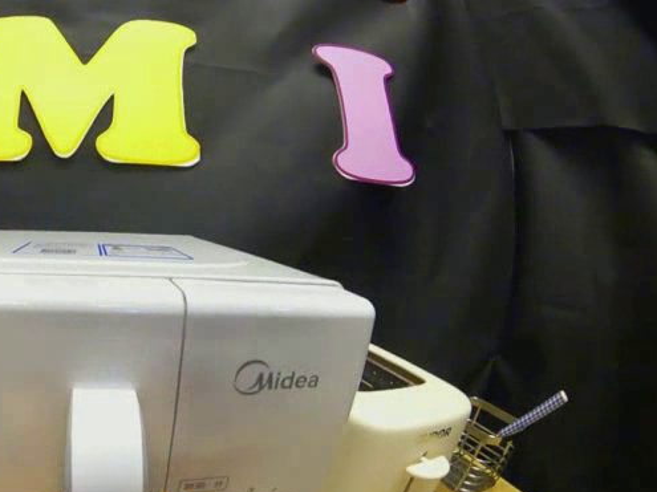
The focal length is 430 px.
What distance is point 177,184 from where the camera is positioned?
1.856 feet

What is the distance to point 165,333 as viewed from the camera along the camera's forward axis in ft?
0.362

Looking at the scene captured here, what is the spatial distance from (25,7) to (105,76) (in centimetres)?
20.1

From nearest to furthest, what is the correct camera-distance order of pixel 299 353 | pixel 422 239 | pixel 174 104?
pixel 299 353 → pixel 174 104 → pixel 422 239

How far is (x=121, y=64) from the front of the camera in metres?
0.532

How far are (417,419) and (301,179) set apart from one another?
0.499 meters

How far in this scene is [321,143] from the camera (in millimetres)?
696

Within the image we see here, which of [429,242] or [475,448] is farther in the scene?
[429,242]

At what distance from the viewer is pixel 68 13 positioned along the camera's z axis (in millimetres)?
484

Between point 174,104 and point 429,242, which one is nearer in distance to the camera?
point 174,104

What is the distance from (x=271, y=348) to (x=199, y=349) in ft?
0.077

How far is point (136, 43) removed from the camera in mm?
546

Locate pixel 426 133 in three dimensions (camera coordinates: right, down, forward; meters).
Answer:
(0.212, -0.244, 0.796)

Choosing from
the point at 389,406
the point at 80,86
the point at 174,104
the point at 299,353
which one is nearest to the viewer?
the point at 299,353

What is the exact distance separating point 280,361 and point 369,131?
66.7 centimetres

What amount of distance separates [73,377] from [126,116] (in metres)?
0.545

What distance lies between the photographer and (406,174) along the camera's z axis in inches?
30.33

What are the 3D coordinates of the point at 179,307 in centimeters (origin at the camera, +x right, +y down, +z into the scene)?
(-4.2, 2.0, 11.3)

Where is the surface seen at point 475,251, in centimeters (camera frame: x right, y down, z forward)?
(31.0, -0.1, 83.9)

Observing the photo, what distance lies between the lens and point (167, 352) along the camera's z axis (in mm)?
111

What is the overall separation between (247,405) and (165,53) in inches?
24.84

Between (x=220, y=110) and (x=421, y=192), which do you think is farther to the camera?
(x=421, y=192)

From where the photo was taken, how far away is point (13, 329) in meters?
0.087
